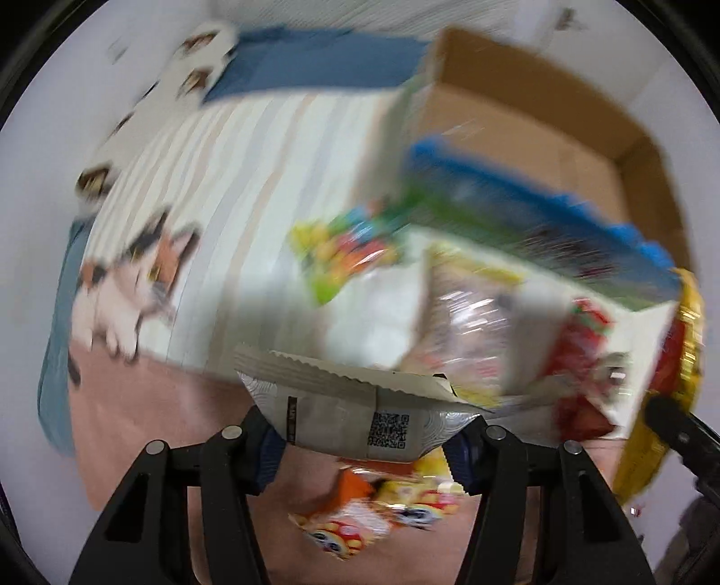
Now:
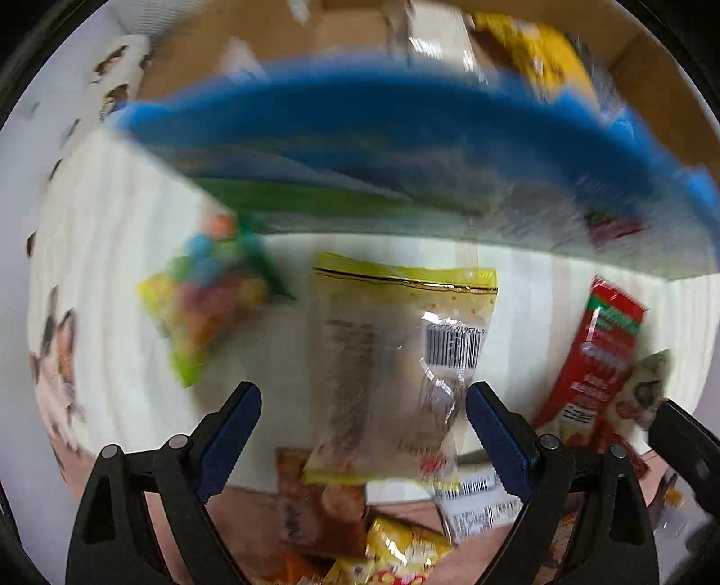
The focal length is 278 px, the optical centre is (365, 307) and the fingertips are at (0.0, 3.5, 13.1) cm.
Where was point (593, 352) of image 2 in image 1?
[576, 338]
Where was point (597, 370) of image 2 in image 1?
[578, 353]
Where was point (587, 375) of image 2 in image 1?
[570, 354]
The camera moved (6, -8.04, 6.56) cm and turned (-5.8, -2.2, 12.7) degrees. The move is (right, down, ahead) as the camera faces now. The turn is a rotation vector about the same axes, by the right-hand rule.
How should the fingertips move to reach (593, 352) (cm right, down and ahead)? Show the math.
In image 1: (576, 338)
Lens distortion: too large to triangulate
Depth by eye ≈ 16.5 cm
Right of the camera ≈ 18.4 cm
Down from the camera ≈ 3.6 cm
Offset = (right, down, depth) - fingertips = (18.4, 3.6, 16.5) - (0.0, 3.5, 13.1) = (18.4, 0.1, 3.4) cm
Would the fingertips close on that exact spot? no
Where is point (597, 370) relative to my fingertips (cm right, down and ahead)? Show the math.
In image 1: (578, 353)
Lens distortion: too large to triangulate
Depth by eye ≈ 16.2 cm
Right of the camera ≈ 18.9 cm
Down from the camera ≈ 5.1 cm
Offset = (right, down, depth) - fingertips = (18.9, 5.1, 16.2) - (0.0, 3.5, 13.1) = (18.9, 1.6, 3.1) cm
Would the fingertips close on that exact spot? no
